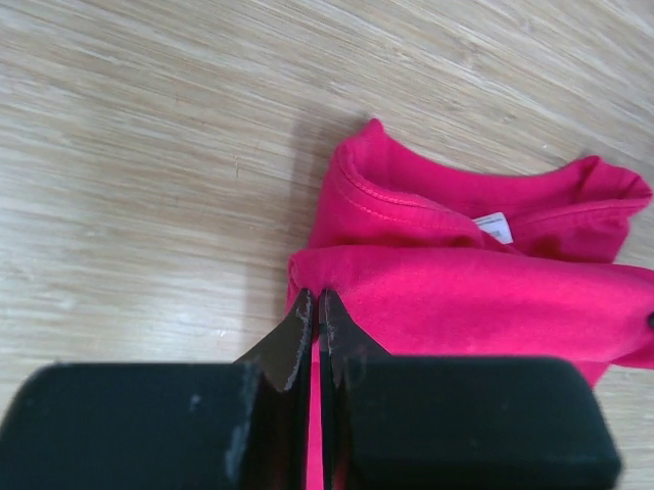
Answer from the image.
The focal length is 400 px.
Question: Is the spot at pixel (246,49) in excess of 40 cm from the lens? Answer yes or no.
Answer: no

Question: how far the spot at pixel (562,300) from the spot at pixel (160,340)
Answer: 18.9 cm

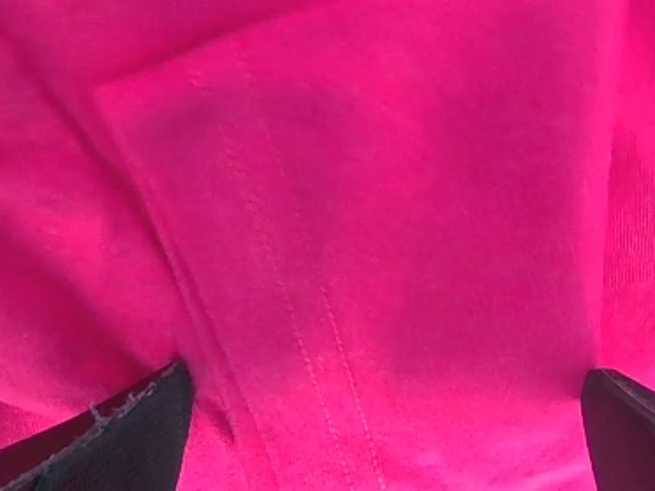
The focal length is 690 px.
Question: Is the spot at pixel (632,310) in excess of 20 cm from the lens? Answer yes or no.
Answer: no

Question: how far the spot at pixel (173,176) from the spot at pixel (648,224)
Answer: 9.5 cm

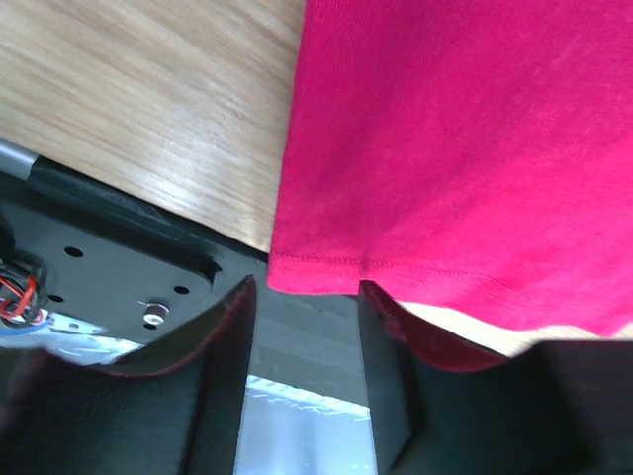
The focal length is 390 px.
Question: Is the spot at pixel (603,187) in excess of 23 cm from the lens? Answer yes or no.
Answer: no

Question: how far the spot at pixel (544,282) from the spot at pixel (489,151)
Answer: 7.7 cm

